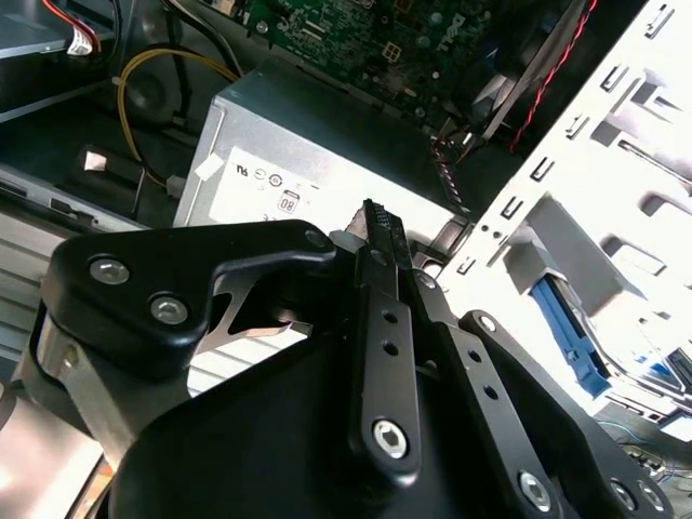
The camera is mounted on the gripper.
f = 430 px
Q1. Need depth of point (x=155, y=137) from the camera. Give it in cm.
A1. ~35.1 cm

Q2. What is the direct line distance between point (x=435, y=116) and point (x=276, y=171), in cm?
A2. ~17.1 cm

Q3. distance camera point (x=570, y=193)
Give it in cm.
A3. ~37.0 cm

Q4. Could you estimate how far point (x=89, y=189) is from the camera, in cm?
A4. ~21.9 cm

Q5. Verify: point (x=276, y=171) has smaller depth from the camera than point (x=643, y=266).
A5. Yes

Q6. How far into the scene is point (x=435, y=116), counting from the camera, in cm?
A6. ~33.0 cm

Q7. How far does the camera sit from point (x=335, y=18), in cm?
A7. ~29.7 cm

